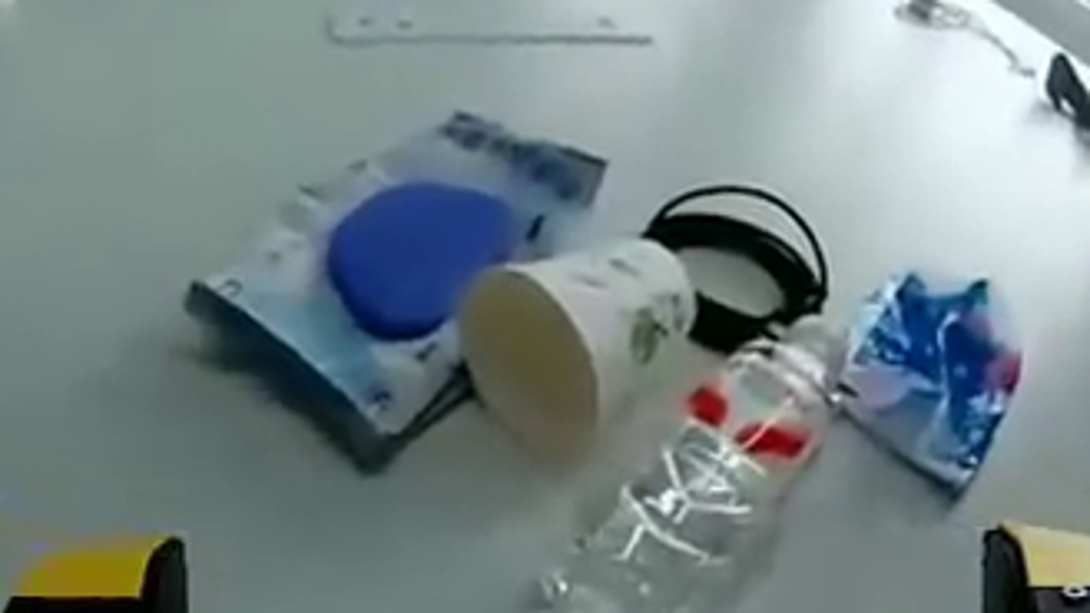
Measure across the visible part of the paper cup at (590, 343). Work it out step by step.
Physical size ≈ 7.1 cm
Opposite edges: (492, 269), (645, 385)
Apparent size = sqrt((645 - 492)^2 + (385 - 269)^2) = 192 px
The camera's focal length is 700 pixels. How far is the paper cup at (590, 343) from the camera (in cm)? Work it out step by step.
Distance = focal length * physical size / apparent size = 700 * 7.1 / 192 = 25.9 cm
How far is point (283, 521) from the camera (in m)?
0.220
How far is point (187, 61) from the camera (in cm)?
44.1
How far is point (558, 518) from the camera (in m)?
0.249
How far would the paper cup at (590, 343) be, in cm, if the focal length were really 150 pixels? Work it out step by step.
Distance = focal length * physical size / apparent size = 150 * 7.1 / 192 = 5.5 cm
